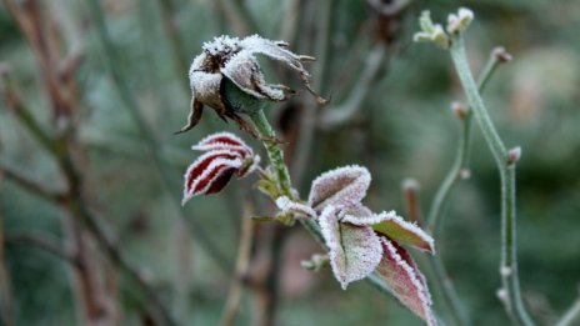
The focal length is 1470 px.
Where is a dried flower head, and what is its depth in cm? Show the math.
Location: (241, 75)
Edge pixels: (191, 90), (313, 58)
Span in pixels = sqrt((313 - 191)^2 + (90 - 58)^2) = 126 px
True span: about 3.3 cm
Depth = focal length * true span / span in pixels = 1470 * 3.3 / 126 = 38.5 cm
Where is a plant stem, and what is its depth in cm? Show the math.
Location: (288, 191)
Edge pixels: (250, 115), (388, 294)
Span in pixels = sqrt((388 - 250)^2 + (294 - 115)^2) = 226 px
True span: about 6.2 cm
Depth = focal length * true span / span in pixels = 1470 * 6.2 / 226 = 40.3 cm
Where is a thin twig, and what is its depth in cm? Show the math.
Location: (460, 150)
Edge pixels: (433, 230), (498, 48)
Span in pixels = sqrt((498 - 433)^2 + (230 - 48)^2) = 193 px
True span: about 6.8 cm
Depth = focal length * true span / span in pixels = 1470 * 6.8 / 193 = 51.8 cm
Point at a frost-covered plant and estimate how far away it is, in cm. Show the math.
Location: (329, 190)
Edge pixels: (194, 60), (434, 322)
Span in pixels = sqrt((434 - 194)^2 + (322 - 60)^2) = 355 px
True span: about 9.7 cm
Depth = focal length * true span / span in pixels = 1470 * 9.7 / 355 = 40.2 cm
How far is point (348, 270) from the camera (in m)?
0.382
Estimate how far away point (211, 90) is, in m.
0.381
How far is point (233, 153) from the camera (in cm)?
41.8
